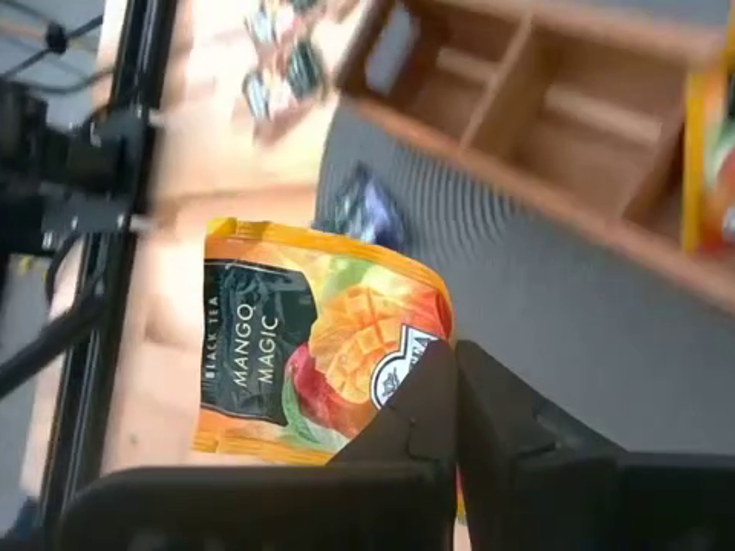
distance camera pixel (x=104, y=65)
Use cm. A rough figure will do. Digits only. 61
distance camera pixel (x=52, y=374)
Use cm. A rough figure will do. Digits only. 57
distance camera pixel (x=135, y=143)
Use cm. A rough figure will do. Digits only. 50
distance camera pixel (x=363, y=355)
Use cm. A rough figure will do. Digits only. 12
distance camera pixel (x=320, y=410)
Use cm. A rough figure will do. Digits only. 12
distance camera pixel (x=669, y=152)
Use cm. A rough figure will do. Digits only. 17
